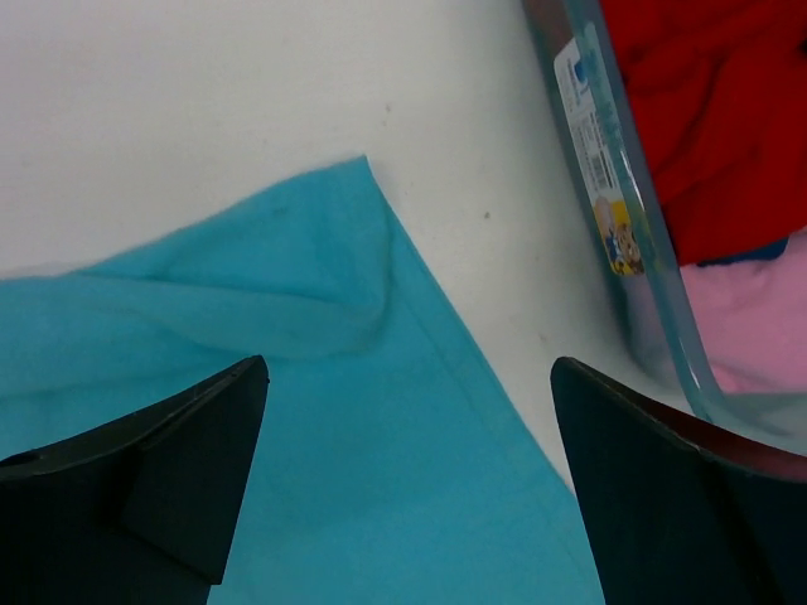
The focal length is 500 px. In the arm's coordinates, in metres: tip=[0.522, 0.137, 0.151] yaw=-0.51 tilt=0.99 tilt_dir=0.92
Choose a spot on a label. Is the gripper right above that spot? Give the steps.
Label: at (607, 198)
Going straight down, the gripper lands at: (363, 365)
Gap right in the image ≈ 0.123 m
Gap up in the image ≈ 0.089 m
Image right, in the arm's axes = (cos(yaw), sin(yaw)) = (cos(-0.51), sin(-0.51)) = (0.873, -0.488)
Image up, in the arm's axes = (-sin(yaw), cos(yaw)) = (0.488, 0.873)
Move = gap right · image right + gap up · image up = 0.123 · (0.873, -0.488) + 0.089 · (0.488, 0.873) = (0.151, 0.018) m
Goal = tip + move = (0.522, 0.137) + (0.151, 0.018) = (0.673, 0.155) m
Length of the move = √(0.151² + 0.018²) = 0.152 m
Lined up (within 0.02 m)? 0.152 ≥ 0.02, so no
